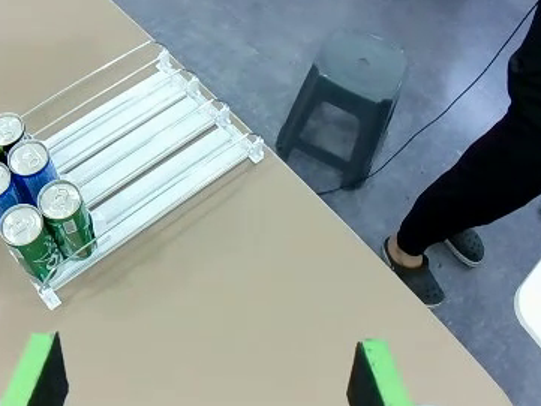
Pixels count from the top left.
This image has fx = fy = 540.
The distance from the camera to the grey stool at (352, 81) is 4.8ft.
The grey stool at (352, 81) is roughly 0.9ft across.
